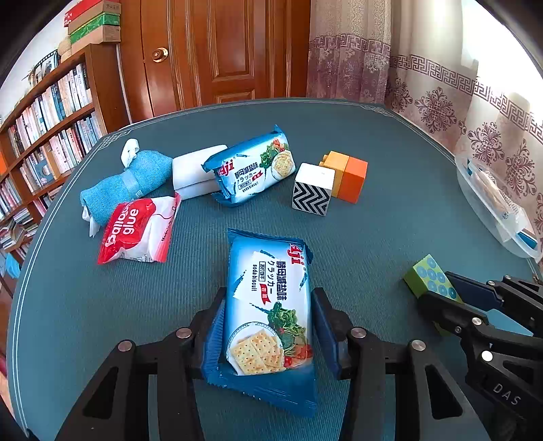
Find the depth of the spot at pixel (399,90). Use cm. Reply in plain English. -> Measured from the camera, the spot at pixel (399,90) is 41.2 cm away.
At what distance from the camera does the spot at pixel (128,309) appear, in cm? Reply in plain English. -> Measured from the camera, the spot at pixel (128,309) is 11.5 cm away.
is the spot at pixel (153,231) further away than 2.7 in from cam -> Yes
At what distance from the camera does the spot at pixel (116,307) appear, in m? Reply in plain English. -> Measured from the camera, the spot at pixel (116,307) is 0.114 m away.
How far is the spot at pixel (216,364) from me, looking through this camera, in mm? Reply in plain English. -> The z-distance from the camera to the spot at pixel (216,364) is 80 mm.
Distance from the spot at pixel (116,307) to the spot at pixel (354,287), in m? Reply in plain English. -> Measured point to point, the spot at pixel (354,287) and the spot at pixel (116,307) are 0.170 m apart.
